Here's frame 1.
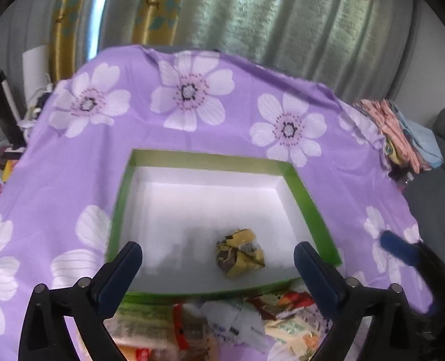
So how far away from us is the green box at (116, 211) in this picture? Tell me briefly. About 178 millimeters.
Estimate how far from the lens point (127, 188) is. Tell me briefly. Depth: 226 millimeters.
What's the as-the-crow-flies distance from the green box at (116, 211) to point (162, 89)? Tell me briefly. Estimated: 363 millimeters.
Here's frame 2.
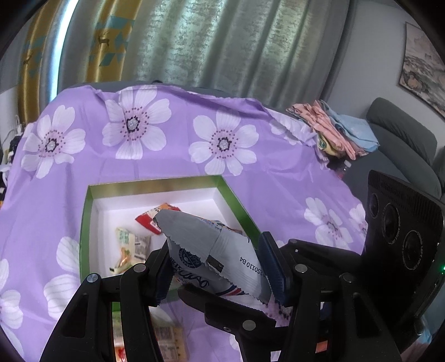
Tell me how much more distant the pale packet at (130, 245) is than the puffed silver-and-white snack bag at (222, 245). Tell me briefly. Around 127 millimeters deeper.
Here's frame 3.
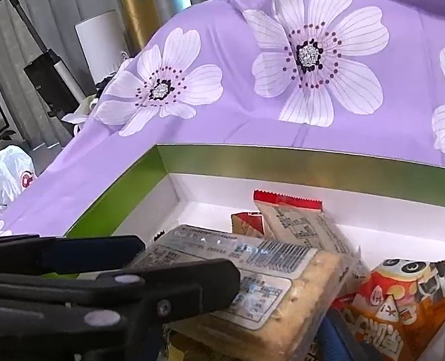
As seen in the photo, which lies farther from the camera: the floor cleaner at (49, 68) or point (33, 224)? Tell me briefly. The floor cleaner at (49, 68).
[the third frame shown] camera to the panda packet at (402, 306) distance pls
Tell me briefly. 128 millimeters or so.
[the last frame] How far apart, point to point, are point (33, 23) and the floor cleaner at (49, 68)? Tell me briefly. Around 556 millimeters.
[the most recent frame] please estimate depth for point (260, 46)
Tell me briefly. Close to 438 millimeters.
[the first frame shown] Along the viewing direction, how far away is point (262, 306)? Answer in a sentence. Point (262, 306) sits about 175 millimeters away.
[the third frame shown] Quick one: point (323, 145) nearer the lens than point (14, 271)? no
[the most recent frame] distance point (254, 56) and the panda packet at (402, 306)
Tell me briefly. Roughly 435 millimeters.
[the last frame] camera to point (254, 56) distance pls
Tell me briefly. Roughly 473 millimeters from the viewpoint.
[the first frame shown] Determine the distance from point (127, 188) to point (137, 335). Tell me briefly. About 182 millimeters apart.
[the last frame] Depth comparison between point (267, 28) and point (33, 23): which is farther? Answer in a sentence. Point (33, 23) is further.
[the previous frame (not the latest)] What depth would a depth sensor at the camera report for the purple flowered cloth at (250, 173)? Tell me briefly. 530 millimeters, roughly.
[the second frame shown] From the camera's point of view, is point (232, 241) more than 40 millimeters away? yes
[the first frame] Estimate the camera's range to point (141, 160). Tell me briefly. Maybe 266 millimeters.
